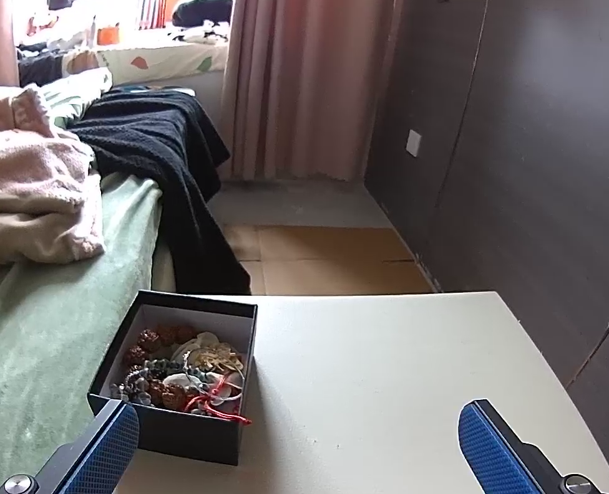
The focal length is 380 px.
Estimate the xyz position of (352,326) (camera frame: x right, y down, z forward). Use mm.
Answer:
(49, 81, 383)

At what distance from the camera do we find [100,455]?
0.243 feet

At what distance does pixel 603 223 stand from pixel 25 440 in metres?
0.91

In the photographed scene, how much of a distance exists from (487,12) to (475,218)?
0.64 m

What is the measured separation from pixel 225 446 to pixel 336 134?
1598 millimetres

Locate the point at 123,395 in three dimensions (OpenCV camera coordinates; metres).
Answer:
(-0.127, 0.101, 0.233)

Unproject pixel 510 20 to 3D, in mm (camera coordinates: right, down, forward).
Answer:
(553, -633, 804)

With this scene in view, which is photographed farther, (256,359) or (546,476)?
(256,359)

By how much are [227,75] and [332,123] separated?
50.6 cm

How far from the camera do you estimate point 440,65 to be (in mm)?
1173

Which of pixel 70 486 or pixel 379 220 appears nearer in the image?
pixel 70 486

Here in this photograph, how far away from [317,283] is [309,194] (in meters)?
0.63

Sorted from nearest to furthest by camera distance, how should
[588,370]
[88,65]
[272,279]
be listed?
[588,370] → [272,279] → [88,65]

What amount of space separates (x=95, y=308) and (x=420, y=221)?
1187 mm

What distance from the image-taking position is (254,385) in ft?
1.00

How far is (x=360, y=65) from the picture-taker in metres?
1.50

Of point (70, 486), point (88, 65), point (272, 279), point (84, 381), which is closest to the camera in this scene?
point (70, 486)

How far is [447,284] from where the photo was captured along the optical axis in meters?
1.16

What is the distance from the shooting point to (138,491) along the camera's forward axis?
0.20 metres

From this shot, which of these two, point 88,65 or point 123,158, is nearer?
point 123,158

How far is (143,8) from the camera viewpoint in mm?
1853

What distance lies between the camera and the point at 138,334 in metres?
0.28

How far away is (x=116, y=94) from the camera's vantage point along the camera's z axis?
1127 mm
